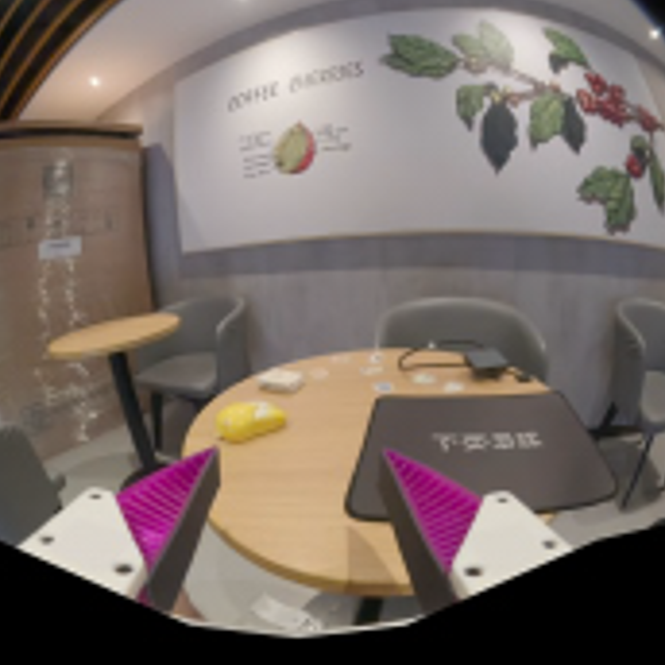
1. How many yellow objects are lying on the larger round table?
One
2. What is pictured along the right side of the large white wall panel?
A leafy branch with red berries
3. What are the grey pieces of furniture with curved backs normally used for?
They are chairs, used for sitting on.
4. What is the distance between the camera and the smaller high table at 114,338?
Around 97 centimeters.
